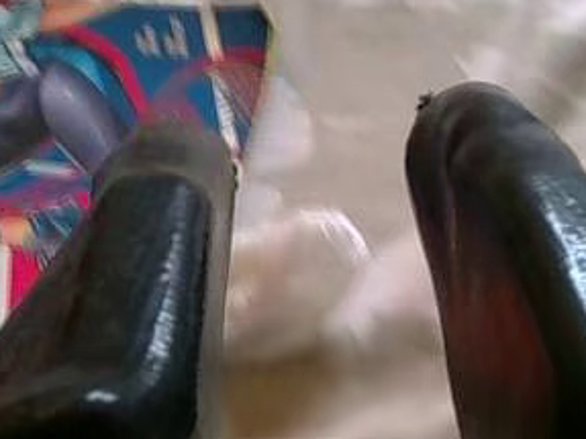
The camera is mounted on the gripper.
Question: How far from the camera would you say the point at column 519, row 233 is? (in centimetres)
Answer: approx. 7.0 centimetres

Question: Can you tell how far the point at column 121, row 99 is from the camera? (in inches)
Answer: approx. 11.5 inches

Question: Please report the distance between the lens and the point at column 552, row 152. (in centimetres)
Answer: approx. 7.7 centimetres

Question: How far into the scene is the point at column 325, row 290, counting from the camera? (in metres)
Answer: approx. 0.255 metres

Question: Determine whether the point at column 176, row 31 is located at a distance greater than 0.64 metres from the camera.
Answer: no

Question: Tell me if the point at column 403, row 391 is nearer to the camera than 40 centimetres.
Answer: yes

